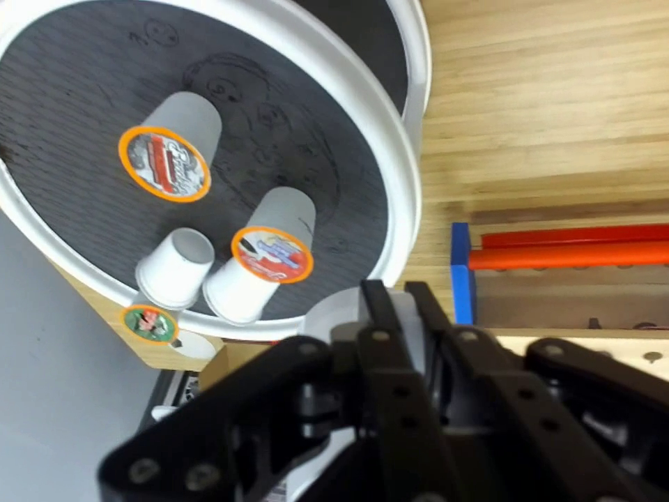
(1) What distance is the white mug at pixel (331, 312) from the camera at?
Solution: 8.3 inches.
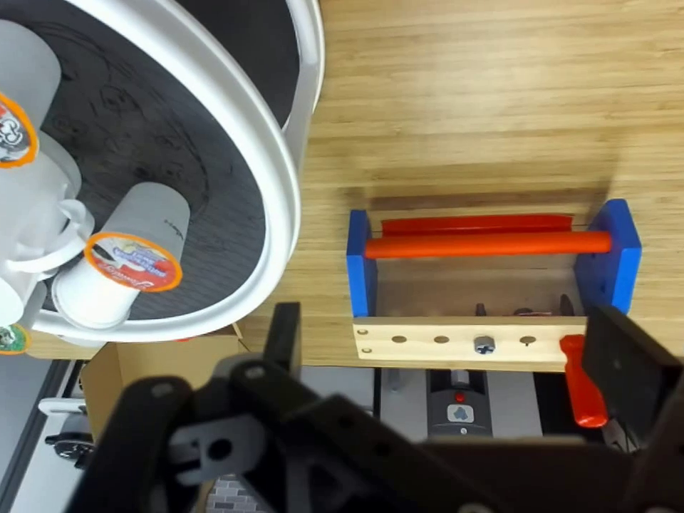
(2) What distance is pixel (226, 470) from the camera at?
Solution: 4.6 inches.
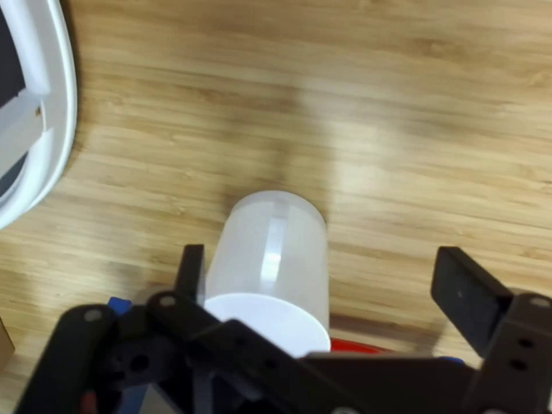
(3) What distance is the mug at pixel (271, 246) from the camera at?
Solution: 8.9 inches.
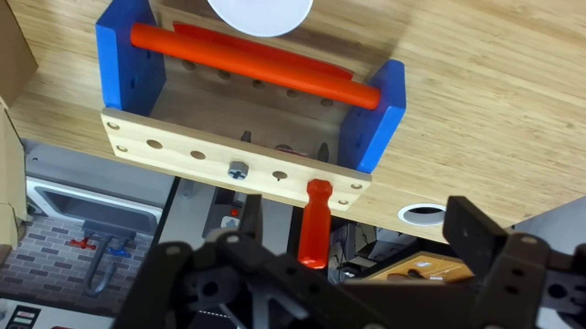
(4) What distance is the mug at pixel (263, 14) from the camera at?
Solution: 9.1 inches.
